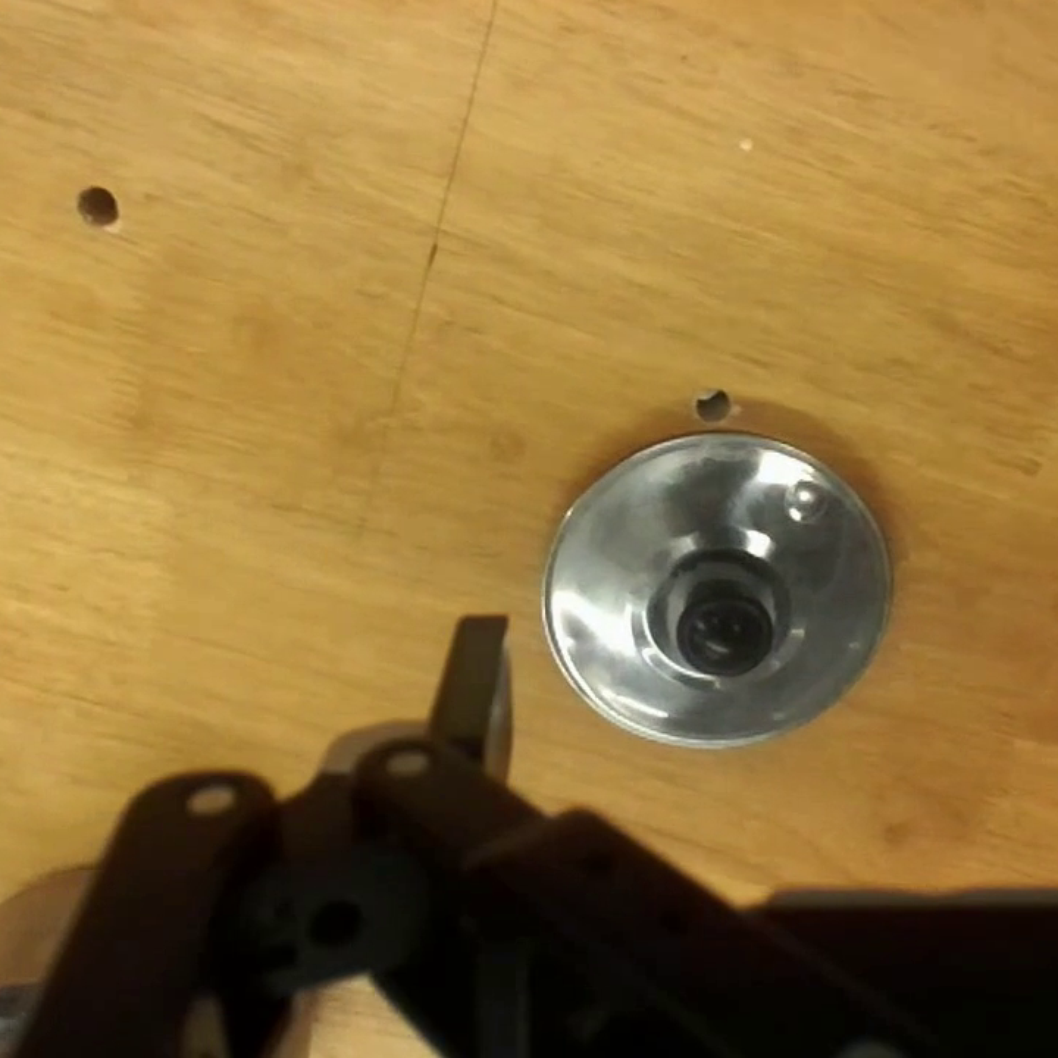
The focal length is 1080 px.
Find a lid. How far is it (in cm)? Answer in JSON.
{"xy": [717, 575], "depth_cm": 29.4}
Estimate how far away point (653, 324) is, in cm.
27.9
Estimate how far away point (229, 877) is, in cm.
9.5
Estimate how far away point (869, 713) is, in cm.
32.2
